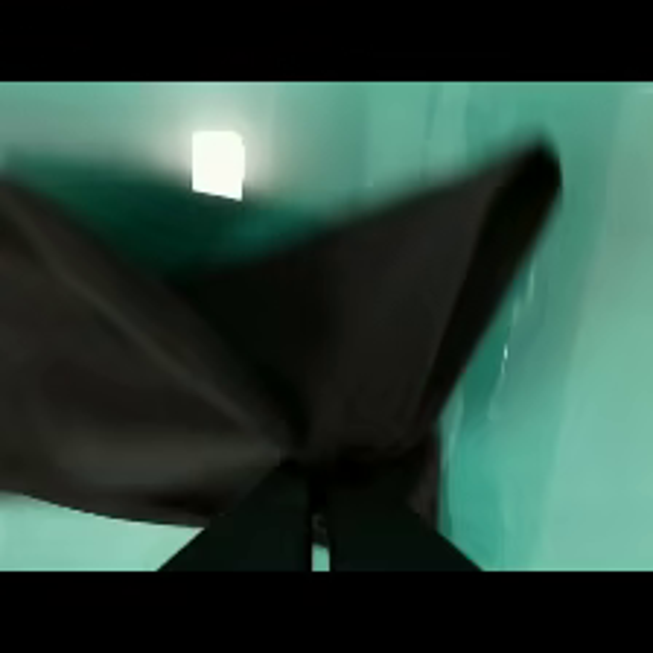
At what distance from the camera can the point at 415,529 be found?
0.382 feet

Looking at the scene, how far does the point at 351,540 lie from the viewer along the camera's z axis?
0.11 meters

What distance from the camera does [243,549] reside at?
0.11 meters

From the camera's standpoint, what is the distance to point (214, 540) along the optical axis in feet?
0.37

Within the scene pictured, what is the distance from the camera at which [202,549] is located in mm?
110

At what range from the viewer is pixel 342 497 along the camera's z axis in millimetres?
131

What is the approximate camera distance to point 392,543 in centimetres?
11.0

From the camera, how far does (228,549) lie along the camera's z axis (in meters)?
0.11
